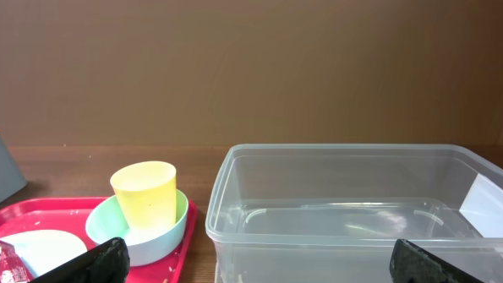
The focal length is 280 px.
- What is the position of the yellow cup relative to the gripper's fingertip point, as x, y, z in mm with camera axes x right, y down, z forward?
= (-143, 3, 239)
- How is the small red foil wrapper positioned relative to the camera? Give its x, y, z in mm, where the axes are x right, y down, z forward.
= (-252, 126, 277)
